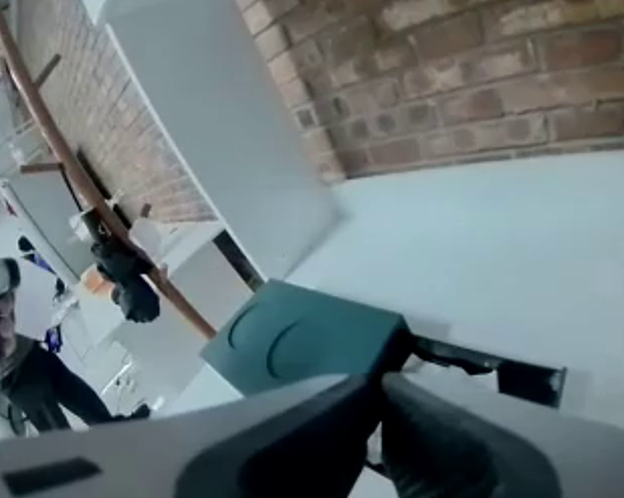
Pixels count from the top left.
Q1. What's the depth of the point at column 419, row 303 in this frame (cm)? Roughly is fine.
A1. Around 38cm

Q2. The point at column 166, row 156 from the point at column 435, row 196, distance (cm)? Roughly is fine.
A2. Around 109cm

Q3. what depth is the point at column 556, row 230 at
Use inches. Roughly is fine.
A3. Around 13in

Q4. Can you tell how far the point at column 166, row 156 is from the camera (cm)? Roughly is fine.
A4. Around 118cm

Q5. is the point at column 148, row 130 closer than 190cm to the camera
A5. Yes

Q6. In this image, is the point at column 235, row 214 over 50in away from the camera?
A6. No

